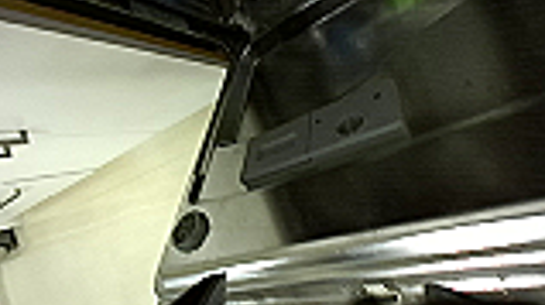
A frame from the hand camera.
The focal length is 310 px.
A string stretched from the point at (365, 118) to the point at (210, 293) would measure 27 centimeters.
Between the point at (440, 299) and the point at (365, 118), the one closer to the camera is the point at (440, 299).
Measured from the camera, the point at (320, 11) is 67 centimeters away.
